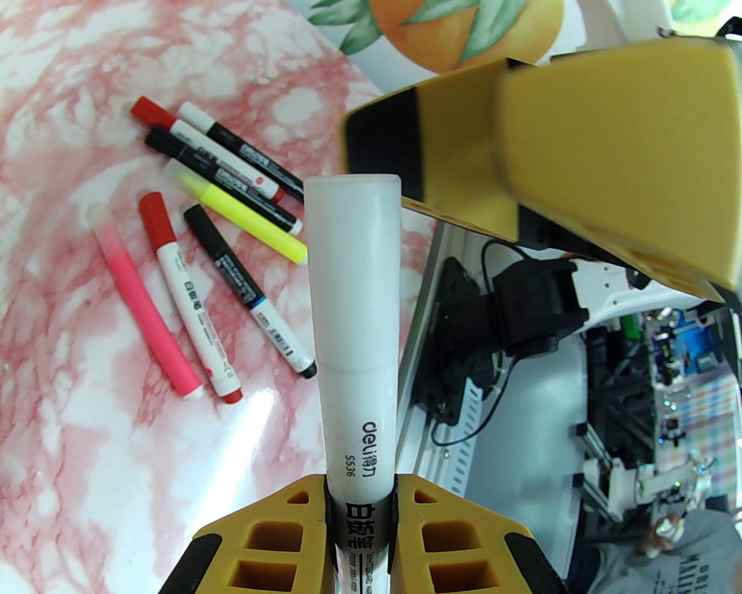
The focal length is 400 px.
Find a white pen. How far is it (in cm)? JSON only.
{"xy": [354, 213], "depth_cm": 5.5}
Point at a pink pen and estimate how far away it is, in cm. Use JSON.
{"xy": [137, 300], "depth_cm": 20.1}
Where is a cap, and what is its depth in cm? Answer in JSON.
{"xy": [145, 110], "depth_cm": 22.9}
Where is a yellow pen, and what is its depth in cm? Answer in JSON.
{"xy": [207, 192], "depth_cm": 25.3}
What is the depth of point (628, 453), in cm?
235.2
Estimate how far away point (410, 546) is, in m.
0.060
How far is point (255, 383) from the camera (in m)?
0.253
